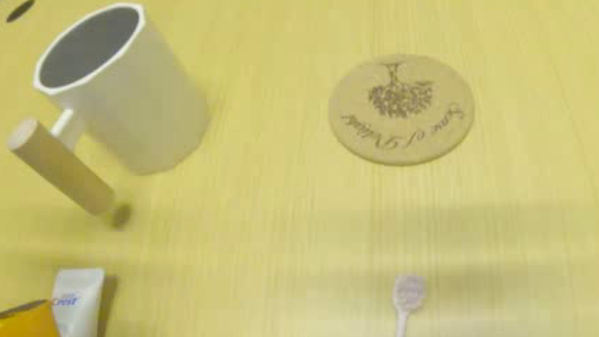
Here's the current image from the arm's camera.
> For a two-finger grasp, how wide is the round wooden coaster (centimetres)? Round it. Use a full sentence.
The breadth of the round wooden coaster is about 9 cm.
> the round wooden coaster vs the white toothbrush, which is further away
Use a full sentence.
Between the round wooden coaster and the white toothbrush, the object deeper in the scene is the round wooden coaster.
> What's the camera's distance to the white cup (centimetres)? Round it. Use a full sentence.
The depth of the white cup is 20 cm.
